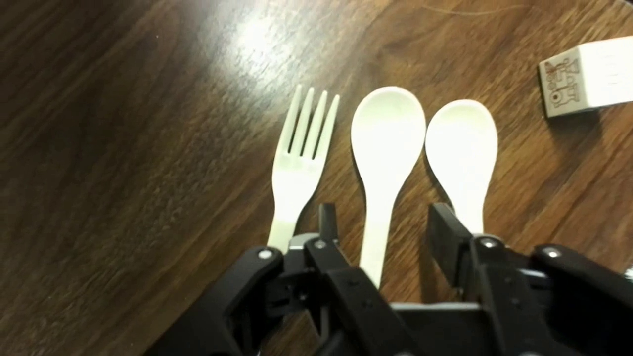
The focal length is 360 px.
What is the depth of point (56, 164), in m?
0.17
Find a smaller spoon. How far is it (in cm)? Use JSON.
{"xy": [462, 144], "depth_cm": 18.9}
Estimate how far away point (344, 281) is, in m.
0.10
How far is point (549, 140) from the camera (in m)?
0.20
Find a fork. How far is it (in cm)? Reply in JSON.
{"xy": [297, 178], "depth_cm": 18.1}
